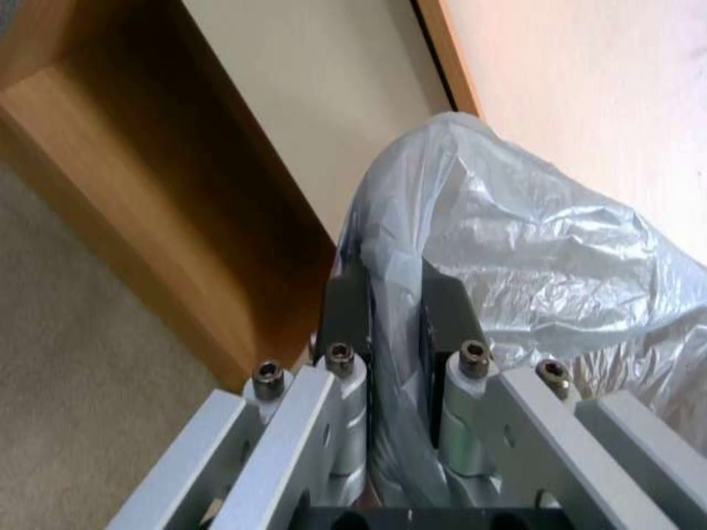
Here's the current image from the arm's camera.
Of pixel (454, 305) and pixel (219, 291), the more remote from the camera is pixel (219, 291).
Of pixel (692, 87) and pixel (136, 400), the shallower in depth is pixel (136, 400).
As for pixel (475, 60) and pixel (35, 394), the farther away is pixel (475, 60).
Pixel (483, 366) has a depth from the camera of 87 mm.
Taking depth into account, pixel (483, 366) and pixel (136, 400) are 451 mm apart.
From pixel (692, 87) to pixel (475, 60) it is 356 mm.
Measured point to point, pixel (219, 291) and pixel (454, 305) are 436 mm apart.
